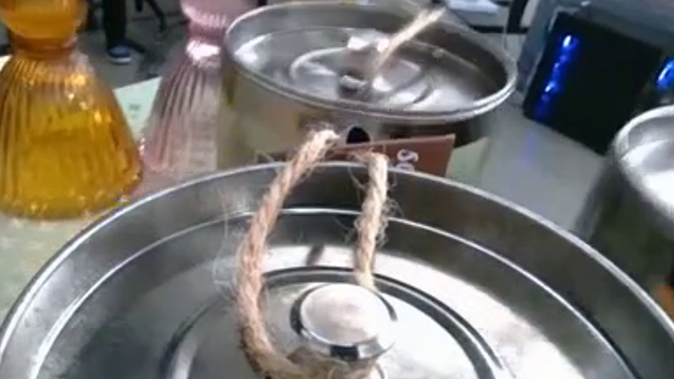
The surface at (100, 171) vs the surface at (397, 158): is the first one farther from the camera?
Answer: Yes
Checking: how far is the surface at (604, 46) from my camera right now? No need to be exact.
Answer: Approx. 245 cm
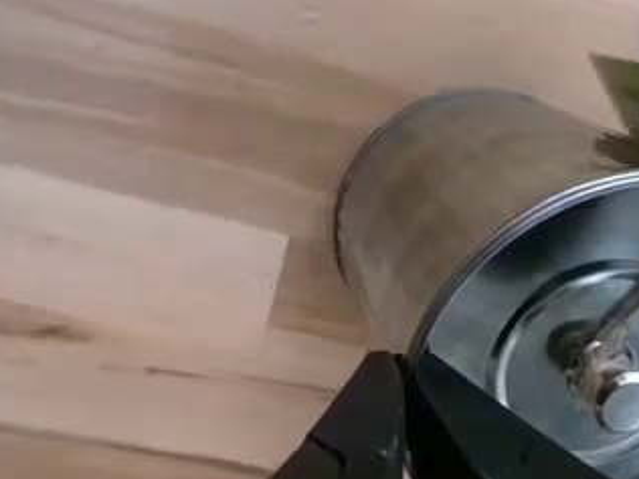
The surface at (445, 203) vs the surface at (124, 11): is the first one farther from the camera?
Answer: No
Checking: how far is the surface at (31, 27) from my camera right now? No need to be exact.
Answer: Approx. 18 cm
